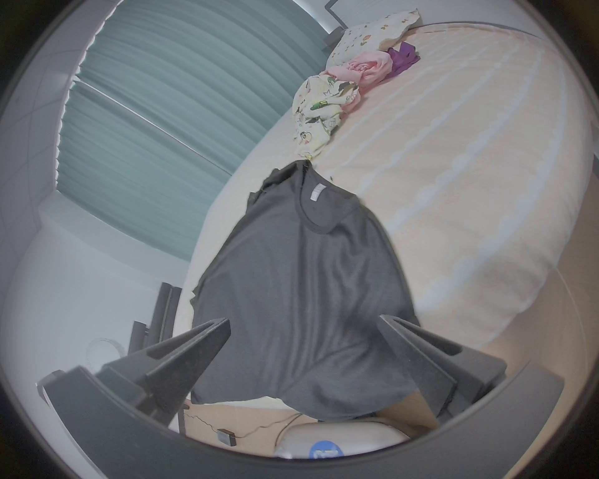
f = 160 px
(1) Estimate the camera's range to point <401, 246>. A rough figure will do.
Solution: 14 centimetres.
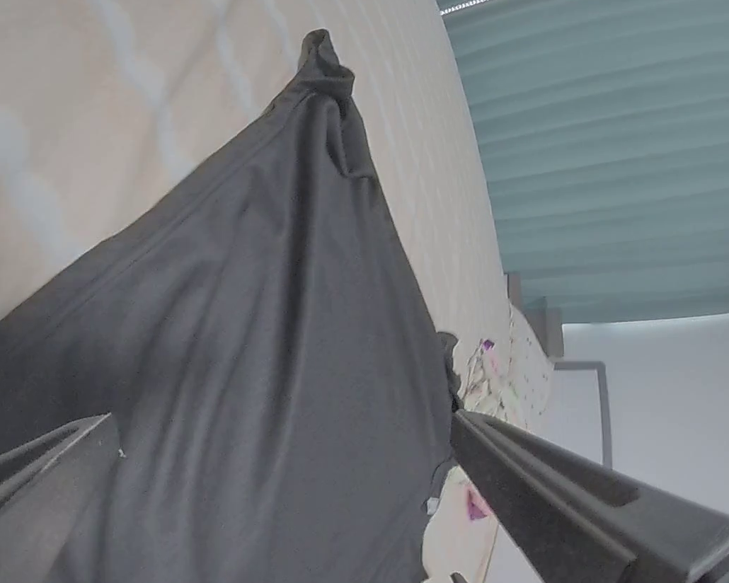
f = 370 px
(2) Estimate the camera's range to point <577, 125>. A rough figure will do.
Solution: 140 centimetres.
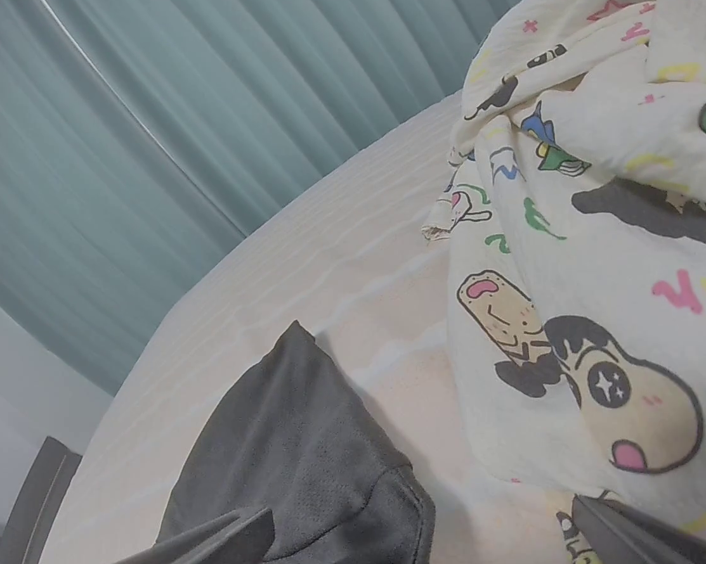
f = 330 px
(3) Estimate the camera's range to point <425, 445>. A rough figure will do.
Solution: 11 centimetres.
